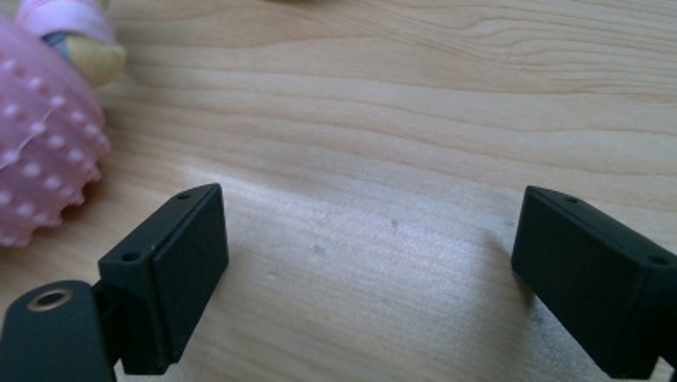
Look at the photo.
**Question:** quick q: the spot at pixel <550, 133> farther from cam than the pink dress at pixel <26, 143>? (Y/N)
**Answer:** Y

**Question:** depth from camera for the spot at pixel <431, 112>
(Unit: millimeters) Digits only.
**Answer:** 124

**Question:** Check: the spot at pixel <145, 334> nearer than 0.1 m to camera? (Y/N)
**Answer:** Y

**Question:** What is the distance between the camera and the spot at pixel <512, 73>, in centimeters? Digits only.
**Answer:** 13

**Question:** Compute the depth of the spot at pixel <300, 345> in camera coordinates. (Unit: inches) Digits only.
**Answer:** 4

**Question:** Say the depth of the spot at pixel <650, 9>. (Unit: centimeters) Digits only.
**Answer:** 15

